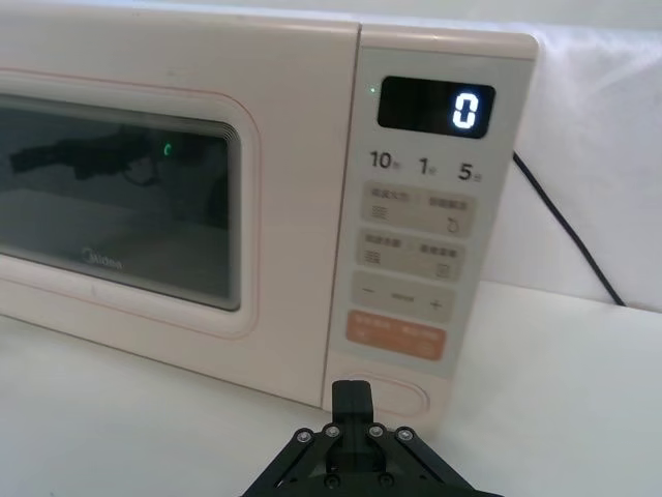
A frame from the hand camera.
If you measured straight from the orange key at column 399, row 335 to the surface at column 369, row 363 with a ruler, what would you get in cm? 3.2 centimetres
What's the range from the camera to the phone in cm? can't see any phone
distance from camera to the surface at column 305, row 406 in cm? 31.1 centimetres
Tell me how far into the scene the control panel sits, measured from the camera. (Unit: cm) 27.8 centimetres
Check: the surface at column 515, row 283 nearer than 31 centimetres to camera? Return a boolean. false
